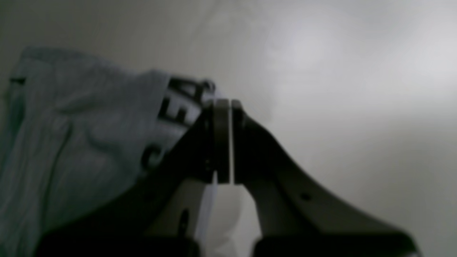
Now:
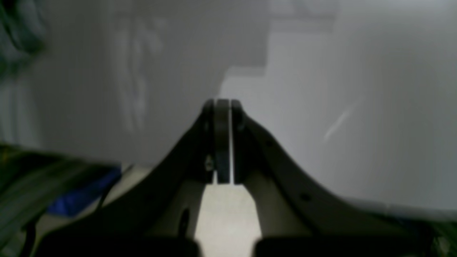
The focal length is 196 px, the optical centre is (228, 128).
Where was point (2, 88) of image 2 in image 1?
out of view
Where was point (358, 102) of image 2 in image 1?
out of view
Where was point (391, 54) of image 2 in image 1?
out of view
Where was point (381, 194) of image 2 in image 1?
out of view
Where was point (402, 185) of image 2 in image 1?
out of view
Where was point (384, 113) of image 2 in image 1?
out of view
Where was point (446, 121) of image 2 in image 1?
out of view
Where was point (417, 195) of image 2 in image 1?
out of view
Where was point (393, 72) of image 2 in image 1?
out of view
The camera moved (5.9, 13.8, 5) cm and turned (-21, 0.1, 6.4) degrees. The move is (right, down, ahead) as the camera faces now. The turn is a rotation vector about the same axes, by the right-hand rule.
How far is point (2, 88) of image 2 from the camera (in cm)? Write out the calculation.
Match in image 1: out of view, so can't triangulate
Depth ≈ 17.8 cm
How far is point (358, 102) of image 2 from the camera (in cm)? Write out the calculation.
Match in image 1: out of view, so can't triangulate
Depth ≈ 18.5 cm
